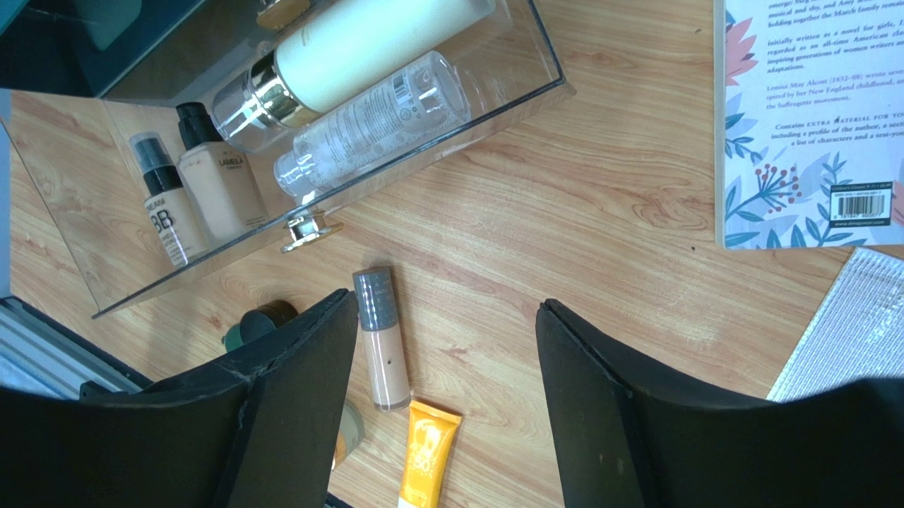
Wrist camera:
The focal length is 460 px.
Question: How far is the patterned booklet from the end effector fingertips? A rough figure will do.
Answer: ~23cm.

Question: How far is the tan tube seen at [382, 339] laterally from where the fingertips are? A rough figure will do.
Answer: 5cm to the left.

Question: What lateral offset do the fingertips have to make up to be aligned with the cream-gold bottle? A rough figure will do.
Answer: 5cm to the left.

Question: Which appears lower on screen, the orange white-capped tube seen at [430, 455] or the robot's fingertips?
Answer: The orange white-capped tube seen at [430, 455].

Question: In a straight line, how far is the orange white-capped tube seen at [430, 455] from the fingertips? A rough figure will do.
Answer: ~28cm.

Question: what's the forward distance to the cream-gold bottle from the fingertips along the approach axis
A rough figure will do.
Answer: ~15cm.

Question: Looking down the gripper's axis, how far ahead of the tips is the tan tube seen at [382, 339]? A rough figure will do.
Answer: ~10cm.

